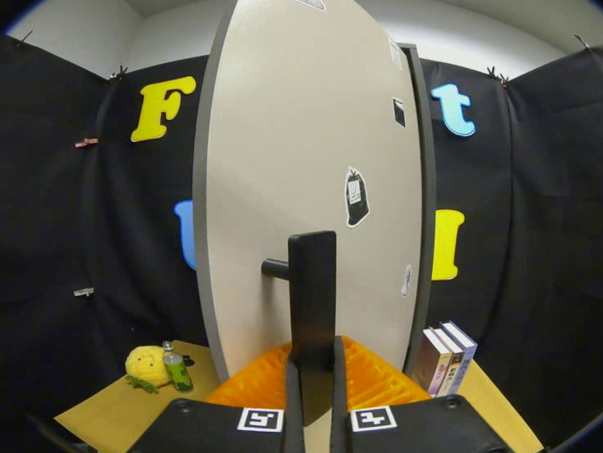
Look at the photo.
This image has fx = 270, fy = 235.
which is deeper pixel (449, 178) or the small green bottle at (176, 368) The farther one is pixel (449, 178).
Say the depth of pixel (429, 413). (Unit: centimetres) Maybe 5.8cm.
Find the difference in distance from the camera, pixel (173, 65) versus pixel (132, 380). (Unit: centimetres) I'd say 34.4cm.
